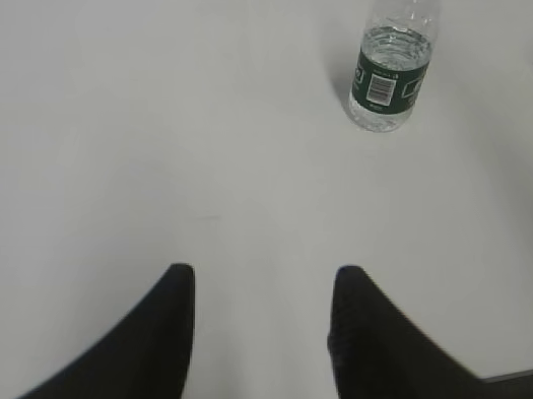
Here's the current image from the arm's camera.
Operator: Where do I need to move, side to side and up and down, to be pointing at the bottle? In centimetres, please. Leave out the unit. Use signs: + is left and down.
Robot: [-9.9, -1.3]
Operator: In the approach direction, what's the distance between the fingertips and the bottle? In centimetres, please. Leave out the unit.
Robot: 29.1
